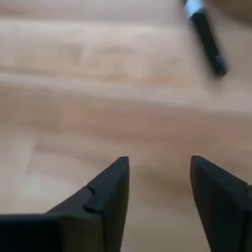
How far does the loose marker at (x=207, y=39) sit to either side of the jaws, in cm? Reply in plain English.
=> The lateral shift required before the jaws line up with the loose marker at (x=207, y=39) is 3cm to the right.
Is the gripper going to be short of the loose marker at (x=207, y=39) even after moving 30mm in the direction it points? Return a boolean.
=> True
